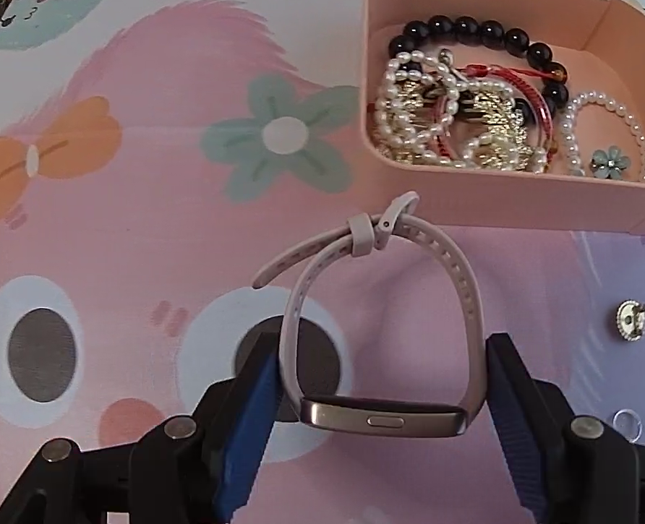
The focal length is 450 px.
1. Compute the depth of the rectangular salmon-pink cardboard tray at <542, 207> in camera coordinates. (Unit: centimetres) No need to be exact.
17cm
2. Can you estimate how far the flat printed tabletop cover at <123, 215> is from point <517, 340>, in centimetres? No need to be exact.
18cm
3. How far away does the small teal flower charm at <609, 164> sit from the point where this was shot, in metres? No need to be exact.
0.18m
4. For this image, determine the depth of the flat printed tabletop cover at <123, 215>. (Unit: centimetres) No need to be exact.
19cm
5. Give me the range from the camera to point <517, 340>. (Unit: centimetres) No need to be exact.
17cm
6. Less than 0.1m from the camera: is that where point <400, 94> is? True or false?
False
